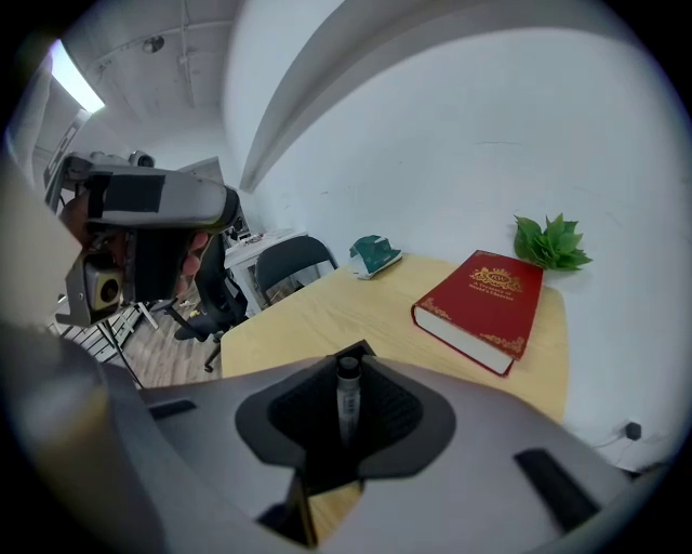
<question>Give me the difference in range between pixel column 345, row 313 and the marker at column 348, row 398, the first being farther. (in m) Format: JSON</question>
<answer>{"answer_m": 0.261}</answer>
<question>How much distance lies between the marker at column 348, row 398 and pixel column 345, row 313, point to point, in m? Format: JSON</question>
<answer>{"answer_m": 0.261}</answer>
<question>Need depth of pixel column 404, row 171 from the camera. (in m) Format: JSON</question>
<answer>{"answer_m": 0.429}</answer>
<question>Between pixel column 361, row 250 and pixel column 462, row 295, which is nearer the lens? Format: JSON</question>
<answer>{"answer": "pixel column 462, row 295"}</answer>
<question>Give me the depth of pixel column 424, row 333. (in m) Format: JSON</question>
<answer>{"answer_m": 0.265}</answer>
